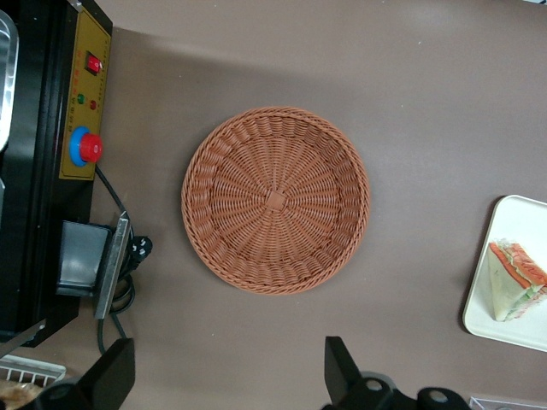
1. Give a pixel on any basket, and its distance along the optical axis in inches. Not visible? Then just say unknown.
(275,199), 22 in
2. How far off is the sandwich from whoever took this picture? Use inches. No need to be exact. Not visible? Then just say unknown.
about 21 in
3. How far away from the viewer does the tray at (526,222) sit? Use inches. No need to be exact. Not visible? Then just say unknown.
about 24 in
